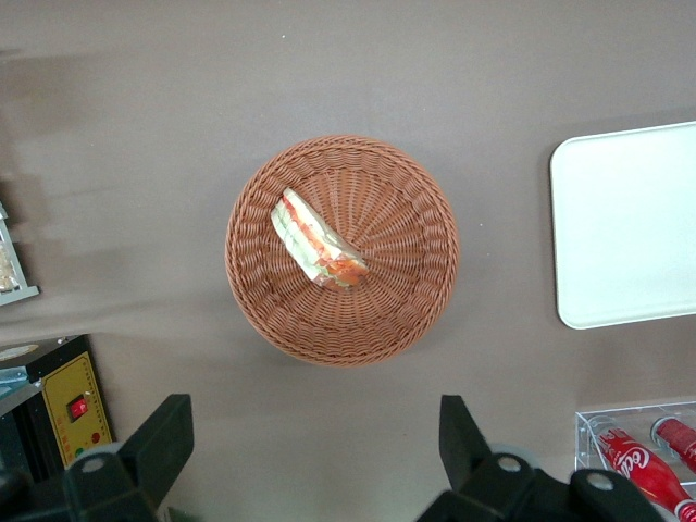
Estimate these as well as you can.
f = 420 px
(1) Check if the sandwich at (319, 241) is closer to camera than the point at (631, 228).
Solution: Yes.
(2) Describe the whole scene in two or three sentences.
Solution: A grey tabletop is seen from above, with a wrapped sandwich in a round wicker basket near the middle and a pale, empty tray to the right. A black device with a yellow panel sits at the lower left, and red bottles lie in a clear container at the lower right. Black gripper parts reach in from the bottom edge.
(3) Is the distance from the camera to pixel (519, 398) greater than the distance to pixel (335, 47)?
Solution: Yes.
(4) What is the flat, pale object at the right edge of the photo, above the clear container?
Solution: An empty rectangular tray
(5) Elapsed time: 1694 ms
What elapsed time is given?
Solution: The elapsed time given is 1694 ms.
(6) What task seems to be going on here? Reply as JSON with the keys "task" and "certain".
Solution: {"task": "handling food and drink items on a table, perhaps moving the wrapped sandwich between the basket and the tray", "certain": false}
